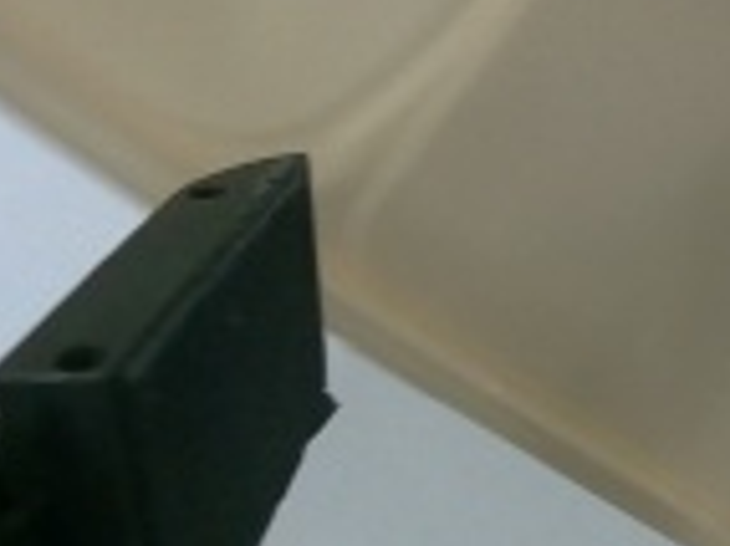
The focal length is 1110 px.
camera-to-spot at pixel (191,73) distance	12.5 cm
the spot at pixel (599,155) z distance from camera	13.3 cm
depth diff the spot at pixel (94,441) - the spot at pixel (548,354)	-7.1 cm
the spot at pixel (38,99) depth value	12.0 cm
